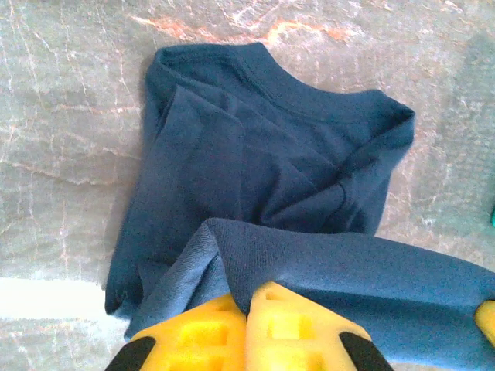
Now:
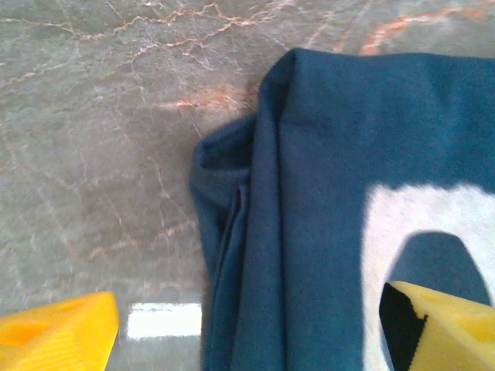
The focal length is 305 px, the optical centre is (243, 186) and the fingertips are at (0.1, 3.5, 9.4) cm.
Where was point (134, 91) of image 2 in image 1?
[117, 0]
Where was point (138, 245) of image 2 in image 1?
[94, 112]
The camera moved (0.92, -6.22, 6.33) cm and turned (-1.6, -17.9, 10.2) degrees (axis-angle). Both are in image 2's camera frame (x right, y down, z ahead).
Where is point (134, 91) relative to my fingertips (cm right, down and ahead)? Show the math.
Same point in image 1: (117, 0)
Lens distortion: small
Corrected for the turn = (117, 0) rotated by (1.6, 17.9, -10.2) degrees = (189, 21)
Shift in y = 21 − 91 = -70 px
Pixels from centre = 21 − 186 = -165 px
Depth = (focal length × move down − pixels from centre × move ahead) ÷ shift = (305 × (-6.22) − (-165) × 6.33) ÷ (-70) = (-1897.1 − (-1044.45)) ÷ (-70) = -852.65 ÷ (-70) = 12.2 cm
Right of the camera = (x − centre x) × depth ÷ focal length = (134 − 243) × 12.2 ÷ 305 = -4.4 cm
Down from the camera = (y − centre y) × depth ÷ focal length = (91 − 186) × 12.2 ÷ 305 = -3.8 cm
Offset = (right, down, depth) − fingertips = (-4.4, -3.8, 12.2) − (0.1, 3.5, 9.4) = (-4.5, -7.3, 2.8) cm
Is that point where the fingertips would close? no
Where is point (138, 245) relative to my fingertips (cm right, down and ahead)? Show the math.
Same point in image 1: (94, 112)
Lens distortion: small
Corrected for the turn = (94, 112) rotated by (1.6, 17.9, -10.2) degrees = (188, 128)
Shift in y = 128 − 245 = -117 px
Pixels from centre = 128 − 186 = -58 px
Depth = (focal length × move down − pixels from centre × move ahead) ÷ shift = (305 × (-6.22) − (-58) × 6.33) ÷ (-117) = (-1897.1 − (-367.14)) ÷ (-117) = -1529.96 ÷ (-117) = 13.1 cm
Right of the camera = (x − centre x) × depth ÷ focal length = (138 − 243) × 13.1 ÷ 305 = -4.5 cm
Down from the camera = (y − centre y) × depth ÷ focal length = (245 − 186) × 13.1 ÷ 305 = 2.5 cm
Offset = (right, down, depth) − fingertips = (-4.5, 2.5, 13.1) − (0.1, 3.5, 9.4) = (-4.6, -1.0, 3.7) cm
Is that point where the fingertips would close? no
